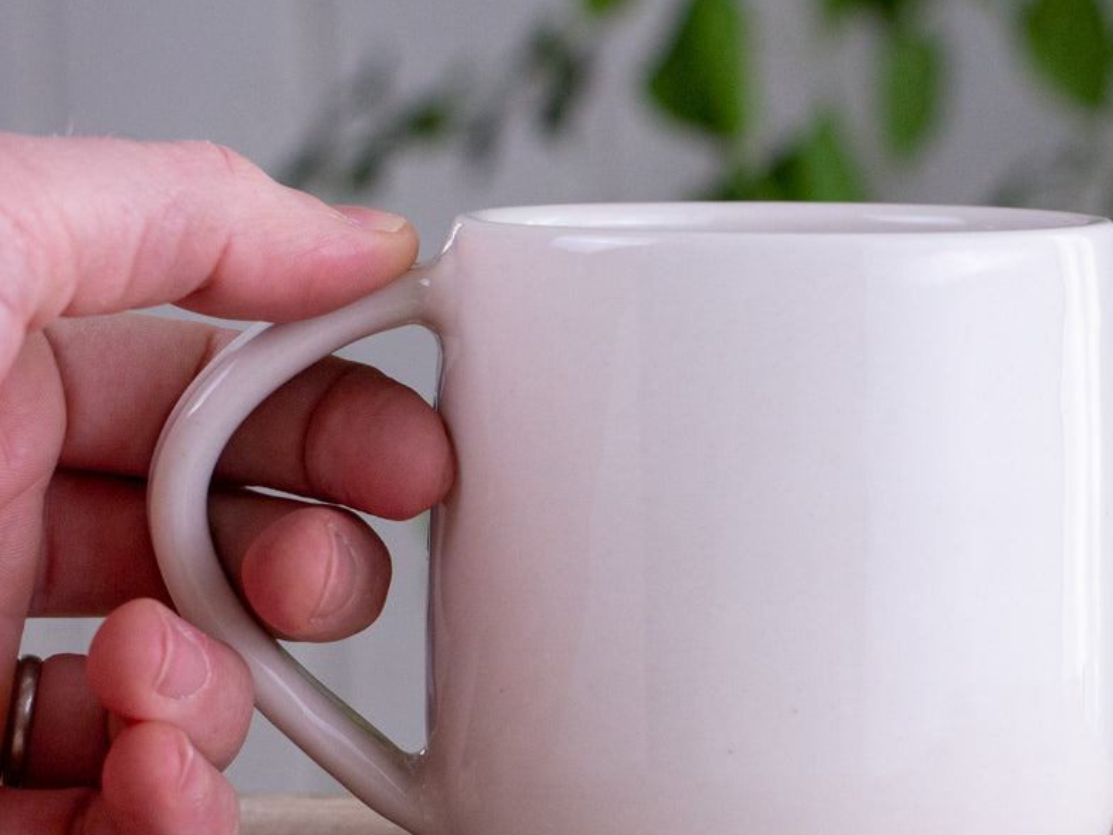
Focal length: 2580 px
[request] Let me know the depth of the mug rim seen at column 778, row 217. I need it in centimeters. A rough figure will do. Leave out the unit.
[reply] 37
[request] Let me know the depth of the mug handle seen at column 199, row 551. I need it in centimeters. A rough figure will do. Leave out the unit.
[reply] 34
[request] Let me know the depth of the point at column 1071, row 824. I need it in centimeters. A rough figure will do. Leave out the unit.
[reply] 33
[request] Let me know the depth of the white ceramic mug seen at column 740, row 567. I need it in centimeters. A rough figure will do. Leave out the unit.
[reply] 31
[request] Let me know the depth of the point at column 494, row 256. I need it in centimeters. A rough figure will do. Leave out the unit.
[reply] 32
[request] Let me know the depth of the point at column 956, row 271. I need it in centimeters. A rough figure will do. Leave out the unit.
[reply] 31
